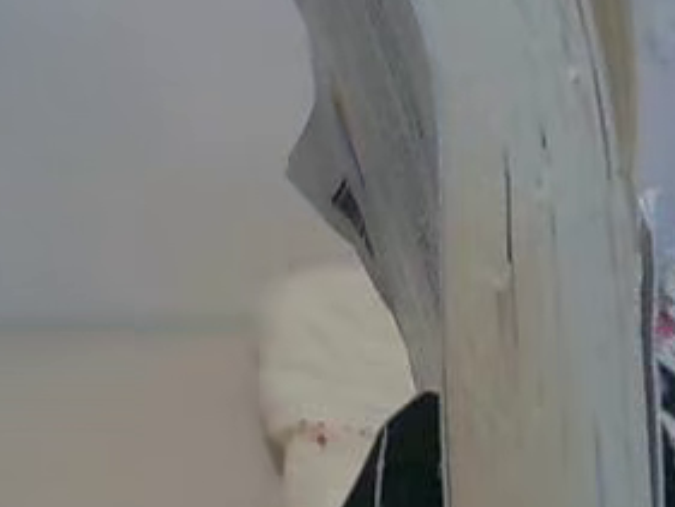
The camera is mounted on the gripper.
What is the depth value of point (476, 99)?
3 in
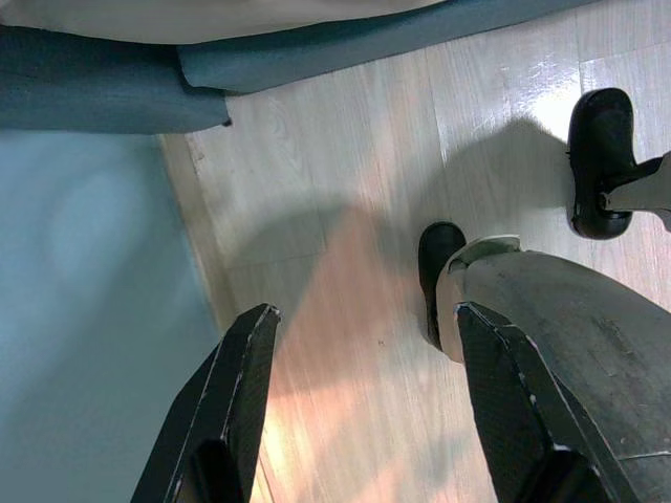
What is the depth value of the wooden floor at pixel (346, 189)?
24 in
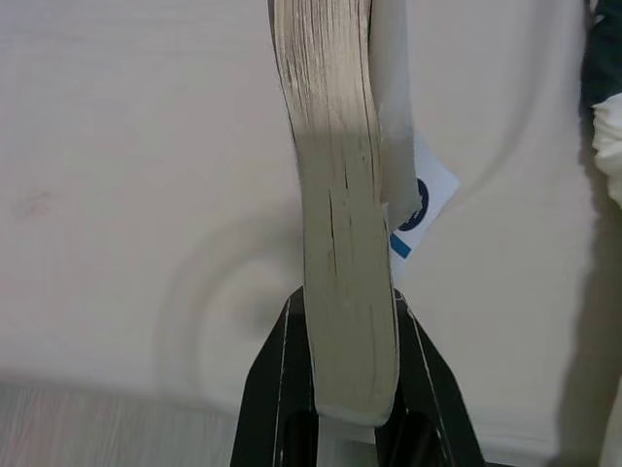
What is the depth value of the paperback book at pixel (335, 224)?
3 in
